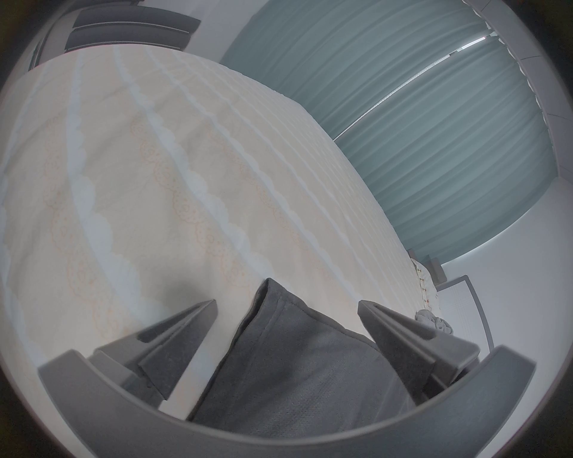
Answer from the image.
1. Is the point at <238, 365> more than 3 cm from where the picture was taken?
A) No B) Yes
B
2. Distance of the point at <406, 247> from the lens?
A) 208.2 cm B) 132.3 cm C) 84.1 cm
B
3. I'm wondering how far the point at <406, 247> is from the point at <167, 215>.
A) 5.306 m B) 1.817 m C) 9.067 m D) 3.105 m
B
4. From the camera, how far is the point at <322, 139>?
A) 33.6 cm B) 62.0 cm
B
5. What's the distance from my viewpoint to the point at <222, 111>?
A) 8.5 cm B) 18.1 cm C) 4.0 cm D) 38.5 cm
B
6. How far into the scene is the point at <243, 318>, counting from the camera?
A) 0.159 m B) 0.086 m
B
